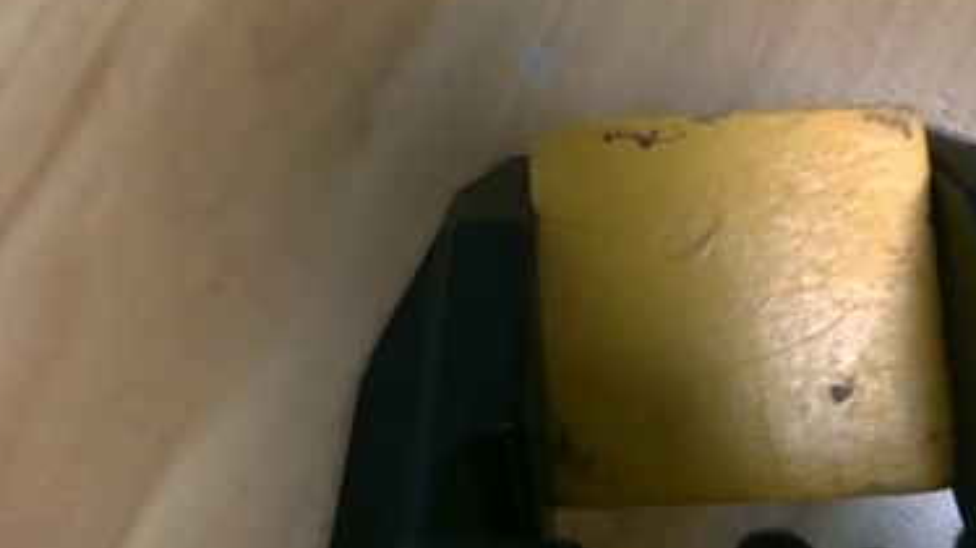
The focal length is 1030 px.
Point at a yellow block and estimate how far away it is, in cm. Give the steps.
Location: (745, 309)
Opposite edges: (726, 117), (756, 502)
Apparent size = √((756 - 726)² + (502 - 117)²) = 386 px
Real size ≈ 4.0 cm
Depth = focal length × real size / apparent size = 1030 × 4.0 / 386 = 10.7 cm
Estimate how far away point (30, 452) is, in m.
0.135
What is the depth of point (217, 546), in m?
0.133
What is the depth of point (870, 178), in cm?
10.7
